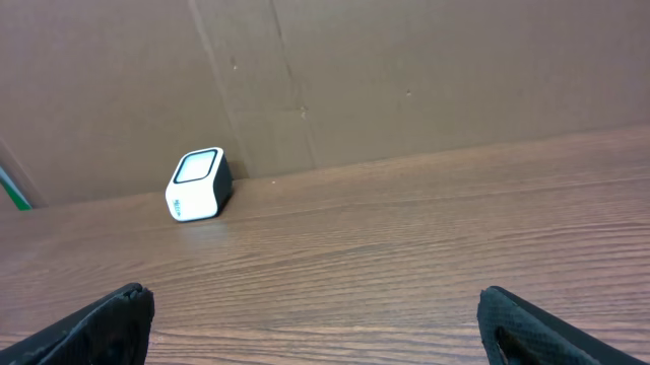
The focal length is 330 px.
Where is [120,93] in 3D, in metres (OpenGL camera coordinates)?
(-0.412, 0.178, -0.667)

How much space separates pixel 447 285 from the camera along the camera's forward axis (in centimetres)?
32.0

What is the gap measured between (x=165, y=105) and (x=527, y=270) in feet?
2.17

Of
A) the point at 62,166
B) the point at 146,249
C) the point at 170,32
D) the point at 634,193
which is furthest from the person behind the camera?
the point at 62,166

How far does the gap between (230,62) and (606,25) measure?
0.58 metres

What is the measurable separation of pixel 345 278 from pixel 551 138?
1.426 feet

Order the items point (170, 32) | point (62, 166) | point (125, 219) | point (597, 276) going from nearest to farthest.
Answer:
point (597, 276)
point (170, 32)
point (125, 219)
point (62, 166)

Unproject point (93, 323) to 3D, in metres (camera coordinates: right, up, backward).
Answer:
(-0.050, -0.031, -0.071)

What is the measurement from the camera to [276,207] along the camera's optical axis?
0.55 m

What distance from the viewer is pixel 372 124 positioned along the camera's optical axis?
1.952ft

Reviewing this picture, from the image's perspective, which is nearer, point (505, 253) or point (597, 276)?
point (597, 276)

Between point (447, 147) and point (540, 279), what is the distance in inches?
12.84

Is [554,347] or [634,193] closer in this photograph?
[554,347]

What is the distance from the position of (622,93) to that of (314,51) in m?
0.48

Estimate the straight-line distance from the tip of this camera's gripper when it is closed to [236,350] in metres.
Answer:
0.26

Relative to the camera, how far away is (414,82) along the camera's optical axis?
54.8 centimetres

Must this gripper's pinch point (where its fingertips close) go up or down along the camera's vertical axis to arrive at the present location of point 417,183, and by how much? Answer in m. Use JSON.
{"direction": "up", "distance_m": 0.032}

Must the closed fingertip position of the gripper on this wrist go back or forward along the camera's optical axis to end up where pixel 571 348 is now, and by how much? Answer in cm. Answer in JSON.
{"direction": "back", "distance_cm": 3.3}

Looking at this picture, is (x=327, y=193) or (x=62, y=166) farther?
(x=62, y=166)

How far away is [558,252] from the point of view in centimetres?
32.4

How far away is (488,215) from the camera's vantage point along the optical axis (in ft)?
1.32

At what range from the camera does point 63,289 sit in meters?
0.47

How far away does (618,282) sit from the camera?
0.28 metres

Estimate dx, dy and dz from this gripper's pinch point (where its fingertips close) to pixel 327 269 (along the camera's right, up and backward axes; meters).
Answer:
(0.007, -0.068, -0.288)

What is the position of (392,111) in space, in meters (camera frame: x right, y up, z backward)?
(0.123, 0.123, -0.577)

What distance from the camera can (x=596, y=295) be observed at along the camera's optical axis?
27.4 centimetres

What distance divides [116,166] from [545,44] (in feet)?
2.87
